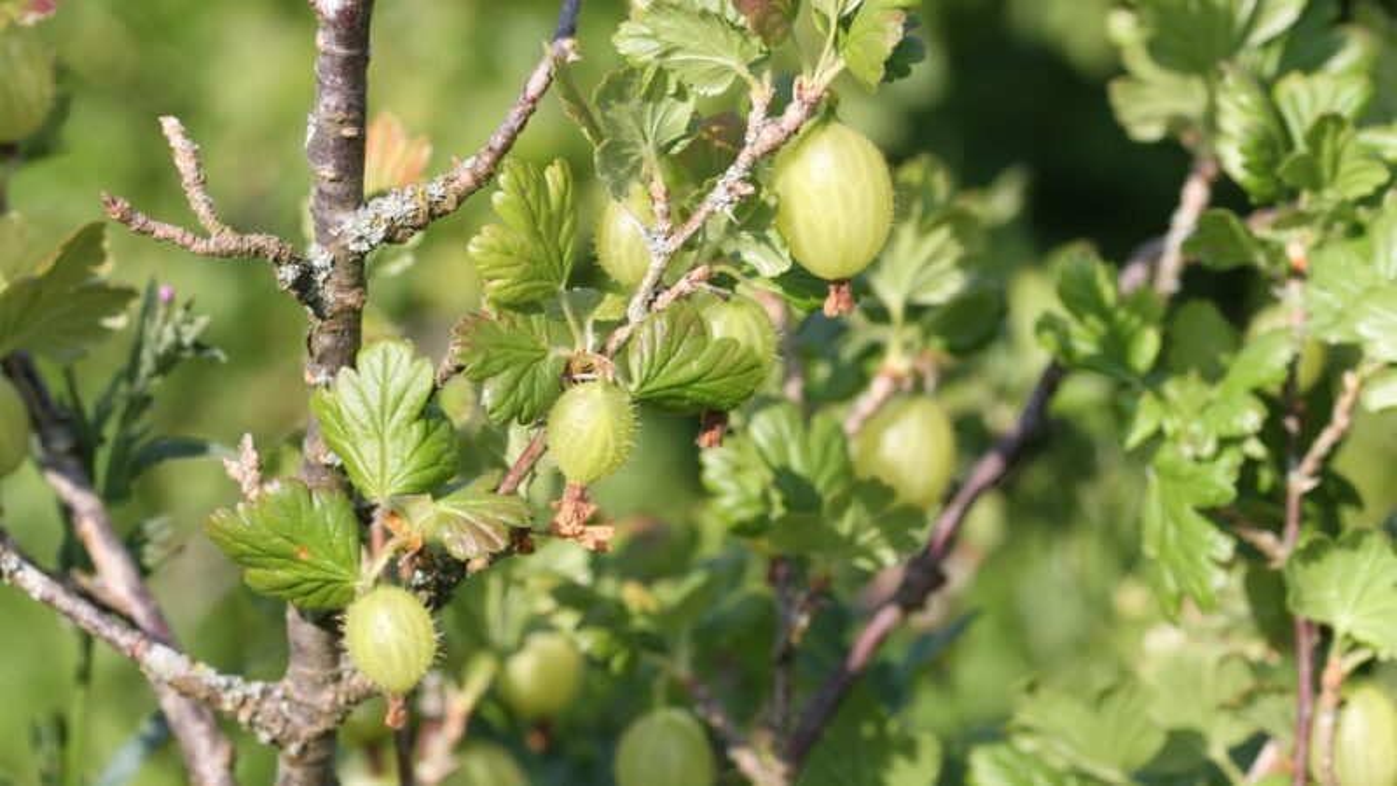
How far should the jaws open to grab the green foliage seen at (386, 423)? (Unit: centimetres)

Around 2.2 cm

Give me the range from the camera to the hairy gooseberry seen at (833, 199). (Unit: centimetres)

Around 38.7 cm

Estimate the actual length of the hairy gooseberry seen at (833, 199). (Unit: centimetres)

Around 2.3 cm

Determine whether the hairy gooseberry seen at (833, 199) is wider than 3.3 cm. Reply YES or NO.

NO

